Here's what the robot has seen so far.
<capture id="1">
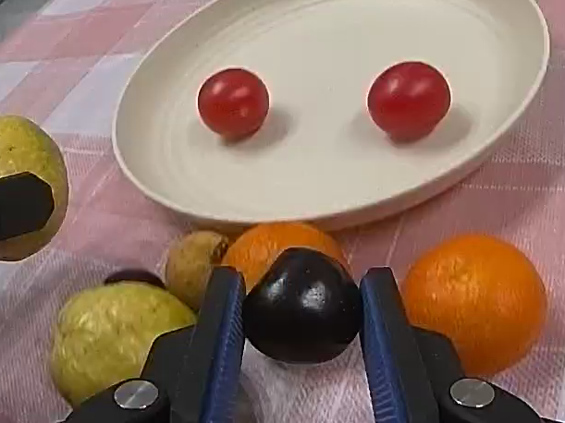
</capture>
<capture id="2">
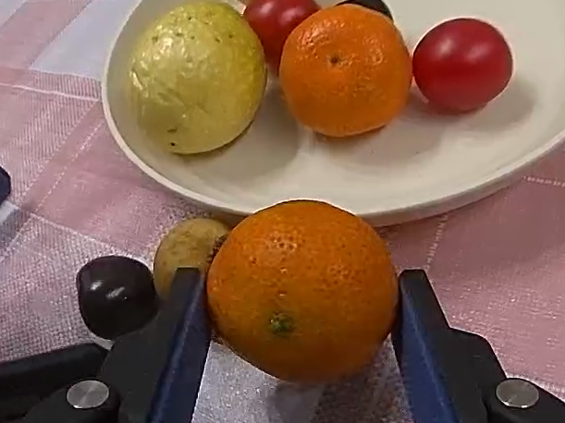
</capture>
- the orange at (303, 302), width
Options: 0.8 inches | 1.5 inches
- 1.5 inches
